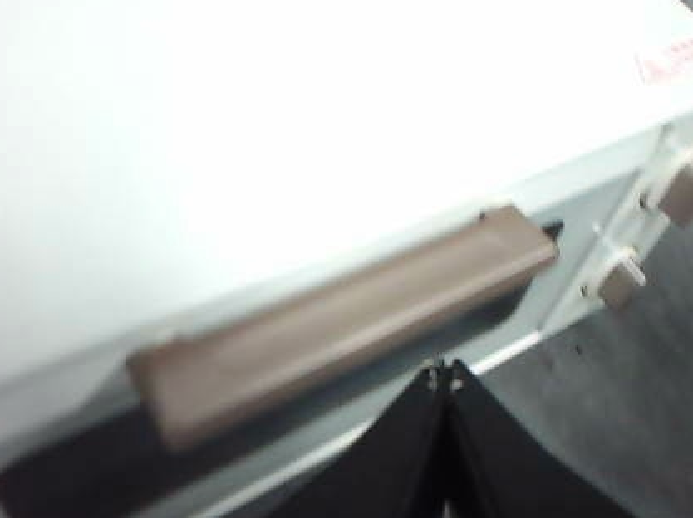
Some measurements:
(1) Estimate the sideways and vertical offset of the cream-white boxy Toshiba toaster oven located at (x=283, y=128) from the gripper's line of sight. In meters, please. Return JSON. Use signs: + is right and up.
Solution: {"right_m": -0.053, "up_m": 0.017}
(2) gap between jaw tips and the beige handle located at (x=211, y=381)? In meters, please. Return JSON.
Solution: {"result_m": 0.100}
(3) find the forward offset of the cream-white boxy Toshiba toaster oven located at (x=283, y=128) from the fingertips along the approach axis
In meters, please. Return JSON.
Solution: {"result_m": 0.136}
